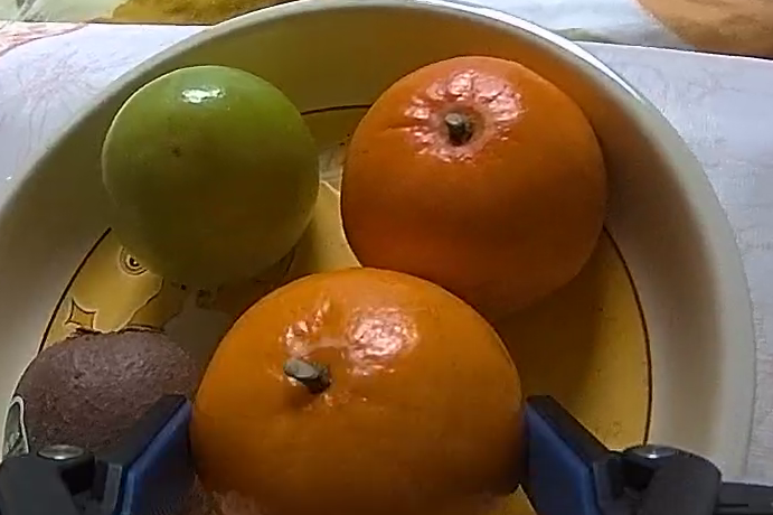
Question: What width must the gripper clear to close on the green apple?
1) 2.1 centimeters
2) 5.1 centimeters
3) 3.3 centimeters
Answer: 2)

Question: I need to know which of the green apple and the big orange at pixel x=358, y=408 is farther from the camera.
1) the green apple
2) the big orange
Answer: 1)

